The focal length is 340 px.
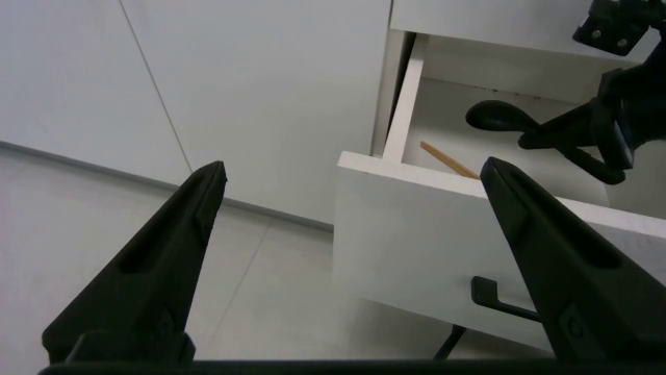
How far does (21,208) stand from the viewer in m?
0.799

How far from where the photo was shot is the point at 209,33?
46.0 cm

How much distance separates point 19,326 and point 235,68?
25.13 inches

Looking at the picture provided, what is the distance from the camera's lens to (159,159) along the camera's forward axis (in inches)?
27.33

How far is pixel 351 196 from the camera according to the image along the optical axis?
26.5 cm

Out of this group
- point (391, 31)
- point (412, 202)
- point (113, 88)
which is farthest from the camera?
point (113, 88)

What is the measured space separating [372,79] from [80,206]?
768 mm

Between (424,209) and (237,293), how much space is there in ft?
1.859

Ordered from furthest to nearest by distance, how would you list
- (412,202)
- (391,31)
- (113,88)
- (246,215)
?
1. (246,215)
2. (113,88)
3. (391,31)
4. (412,202)

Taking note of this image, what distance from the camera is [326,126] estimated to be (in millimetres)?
524

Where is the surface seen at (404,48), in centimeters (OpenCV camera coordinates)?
(8.9, -18.2, 42.4)

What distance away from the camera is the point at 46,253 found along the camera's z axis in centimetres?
72.9

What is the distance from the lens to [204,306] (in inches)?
27.28

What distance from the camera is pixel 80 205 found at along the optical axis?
80.7cm

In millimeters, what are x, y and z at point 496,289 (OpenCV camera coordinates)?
(145, 84, 299)

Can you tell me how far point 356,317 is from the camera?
2.251ft

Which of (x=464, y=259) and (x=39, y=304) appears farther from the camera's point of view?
(x=39, y=304)

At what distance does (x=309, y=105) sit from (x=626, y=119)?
1.195 ft

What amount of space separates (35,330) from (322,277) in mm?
550

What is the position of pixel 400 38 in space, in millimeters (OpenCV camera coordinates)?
(80, -187, 405)

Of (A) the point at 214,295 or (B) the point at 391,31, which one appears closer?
(B) the point at 391,31

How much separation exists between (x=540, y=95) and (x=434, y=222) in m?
0.394
